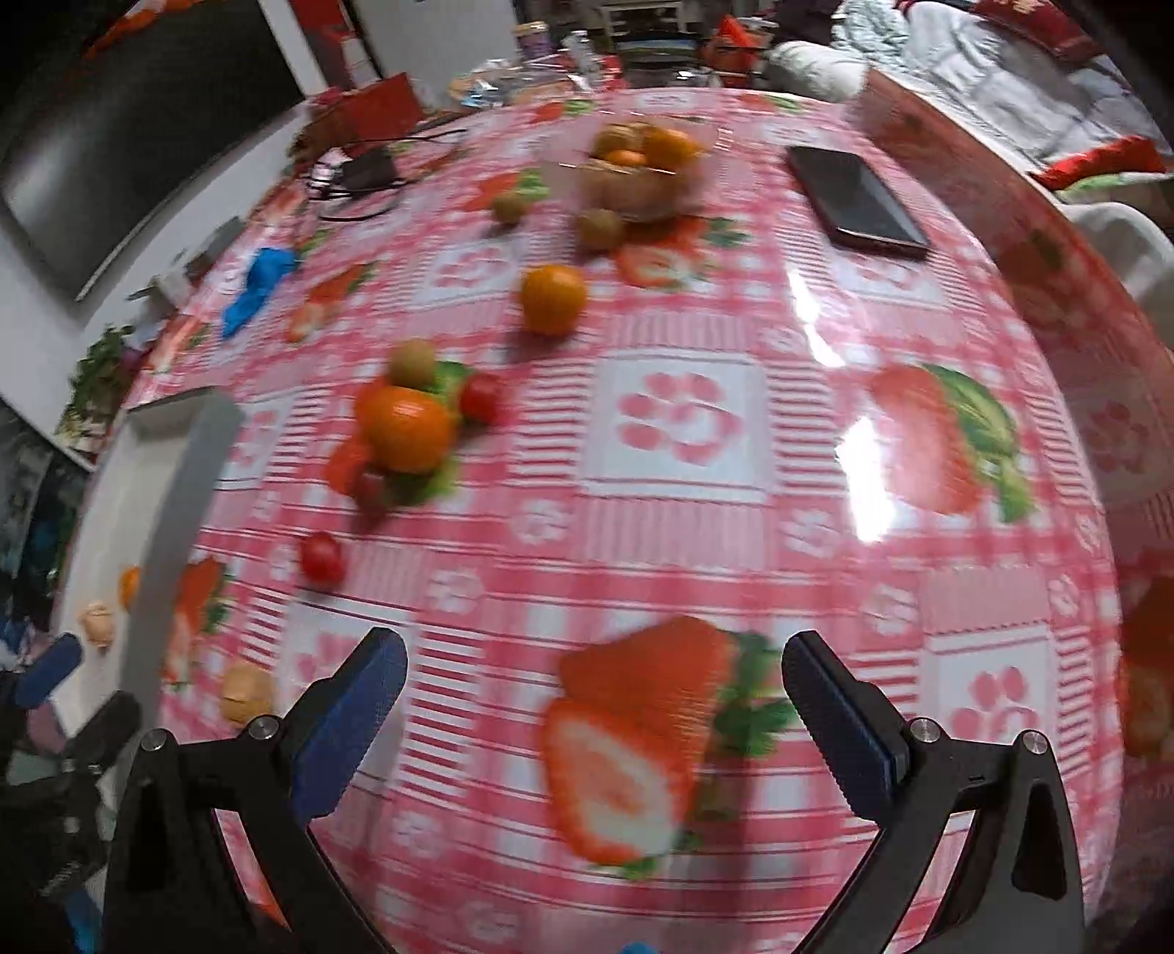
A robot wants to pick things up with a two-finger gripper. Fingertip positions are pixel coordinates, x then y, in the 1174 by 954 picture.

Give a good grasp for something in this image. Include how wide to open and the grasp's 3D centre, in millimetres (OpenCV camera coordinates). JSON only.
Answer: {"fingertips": [[324, 622], [340, 510]], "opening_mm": 50, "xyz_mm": [-109, 26, 166]}

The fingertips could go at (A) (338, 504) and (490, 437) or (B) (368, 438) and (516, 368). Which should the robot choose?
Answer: A

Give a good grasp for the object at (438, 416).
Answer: [[340, 473], [490, 444]]

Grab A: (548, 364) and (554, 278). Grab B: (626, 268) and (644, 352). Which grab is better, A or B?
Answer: A

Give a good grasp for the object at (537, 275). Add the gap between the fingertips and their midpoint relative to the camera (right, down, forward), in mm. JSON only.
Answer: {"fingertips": [[508, 327], [610, 303]], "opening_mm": 50, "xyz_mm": [-16, -88, 201]}

